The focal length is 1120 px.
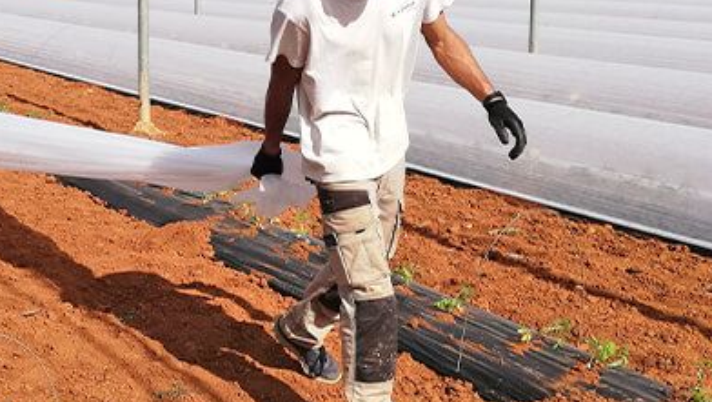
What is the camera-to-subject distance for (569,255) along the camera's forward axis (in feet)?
17.3

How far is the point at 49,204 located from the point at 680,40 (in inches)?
220

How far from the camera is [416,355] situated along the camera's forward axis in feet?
12.9

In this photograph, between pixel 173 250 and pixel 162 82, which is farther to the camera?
pixel 162 82

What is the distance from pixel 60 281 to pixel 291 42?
6.72 feet

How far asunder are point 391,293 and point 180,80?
6.18m

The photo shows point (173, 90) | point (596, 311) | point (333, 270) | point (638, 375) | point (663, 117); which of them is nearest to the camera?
point (333, 270)

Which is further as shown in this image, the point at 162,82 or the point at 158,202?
the point at 162,82

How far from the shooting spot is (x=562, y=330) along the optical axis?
4.16 metres

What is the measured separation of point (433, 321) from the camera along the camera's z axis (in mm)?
4107

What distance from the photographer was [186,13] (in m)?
12.8

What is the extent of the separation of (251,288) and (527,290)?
1146 millimetres

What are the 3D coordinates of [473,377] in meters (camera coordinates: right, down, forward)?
(0.38, 0.57, 3.75)

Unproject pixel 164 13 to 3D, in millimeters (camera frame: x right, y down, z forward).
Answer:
(-2158, -2115, 12449)

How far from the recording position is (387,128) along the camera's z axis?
312 centimetres

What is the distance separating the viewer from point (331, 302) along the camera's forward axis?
11.5 feet

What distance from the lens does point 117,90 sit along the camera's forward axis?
992cm

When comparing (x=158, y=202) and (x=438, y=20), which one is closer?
(x=438, y=20)

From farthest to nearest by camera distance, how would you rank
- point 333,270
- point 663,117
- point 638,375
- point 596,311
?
point 663,117 → point 596,311 → point 638,375 → point 333,270

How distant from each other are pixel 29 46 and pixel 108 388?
8877 mm

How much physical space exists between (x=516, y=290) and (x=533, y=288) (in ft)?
0.26

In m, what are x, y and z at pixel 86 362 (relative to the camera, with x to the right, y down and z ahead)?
(-0.91, 0.55, 3.73)

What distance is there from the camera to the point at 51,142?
4756mm
